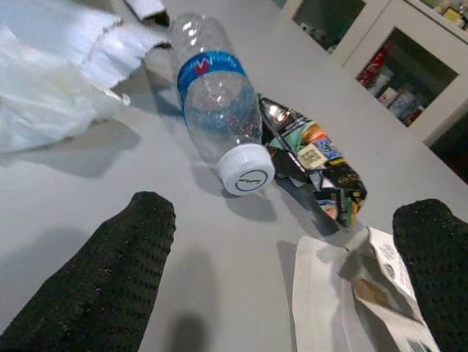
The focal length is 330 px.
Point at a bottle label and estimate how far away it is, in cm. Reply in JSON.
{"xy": [207, 62], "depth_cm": 20.3}
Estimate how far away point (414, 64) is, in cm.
94.3
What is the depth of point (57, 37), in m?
0.179
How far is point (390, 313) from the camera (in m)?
0.157
